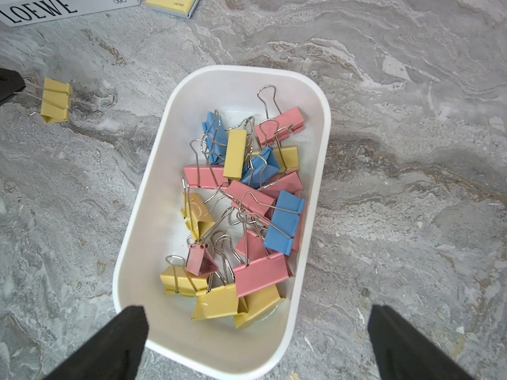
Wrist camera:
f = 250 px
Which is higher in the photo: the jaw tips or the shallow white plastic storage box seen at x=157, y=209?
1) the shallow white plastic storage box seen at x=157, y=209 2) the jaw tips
1)
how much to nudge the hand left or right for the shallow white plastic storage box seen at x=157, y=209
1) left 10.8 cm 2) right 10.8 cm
1)
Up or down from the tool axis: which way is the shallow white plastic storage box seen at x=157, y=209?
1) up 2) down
2)
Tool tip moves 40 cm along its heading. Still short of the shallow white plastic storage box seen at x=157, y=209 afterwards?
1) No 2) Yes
1)
